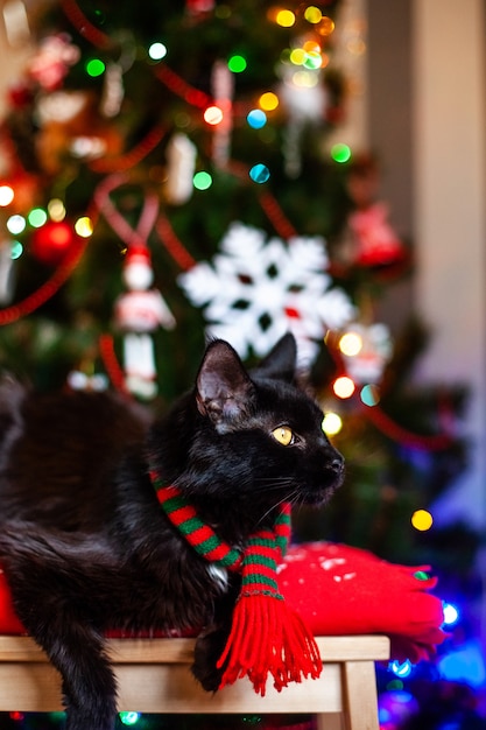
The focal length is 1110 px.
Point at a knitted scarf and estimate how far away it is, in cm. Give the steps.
Pixel: (255, 602)
Edge pixels: (153, 471), (295, 681)
Size in pixels = √((295 − 153)² + (681 − 471)²) = 254 px
Physical size ≈ 16.2 cm
Distance from the camera = focal length × physical size ÷ size in pixels = 1110 × 16.2 ÷ 254 = 70.8 cm
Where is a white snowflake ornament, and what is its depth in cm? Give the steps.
Pixel: (267, 293)
Edge pixels: (181, 276), (353, 309)
Size in pixels = √((353 − 181)² + (309 − 276)²) = 175 px
Physical size ≈ 18.9 cm
Distance from the camera = focal length × physical size ÷ size in pixels = 1110 × 18.9 ÷ 175 = 119.9 cm
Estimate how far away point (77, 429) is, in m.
0.896
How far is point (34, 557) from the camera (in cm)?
73.8
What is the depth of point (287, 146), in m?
1.296
